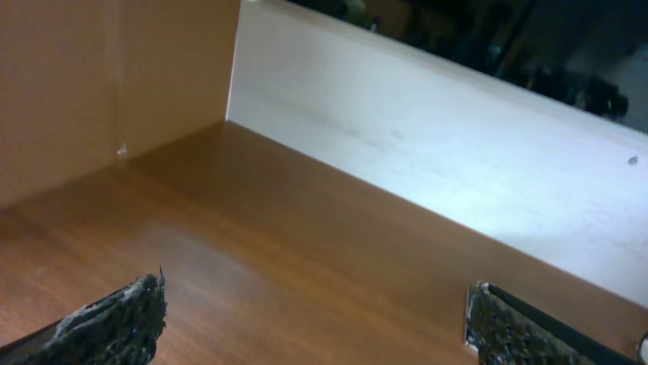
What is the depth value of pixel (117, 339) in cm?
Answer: 7.4 cm
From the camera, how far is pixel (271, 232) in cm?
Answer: 66.7 cm
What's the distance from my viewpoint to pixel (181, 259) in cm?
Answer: 53.9 cm
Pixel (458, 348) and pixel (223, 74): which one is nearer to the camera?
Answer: Pixel (458, 348)
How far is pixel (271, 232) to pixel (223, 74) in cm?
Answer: 51.2 cm
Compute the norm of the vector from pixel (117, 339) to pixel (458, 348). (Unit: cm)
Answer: 62.0 cm
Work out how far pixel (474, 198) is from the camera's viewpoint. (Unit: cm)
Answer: 92.0 cm
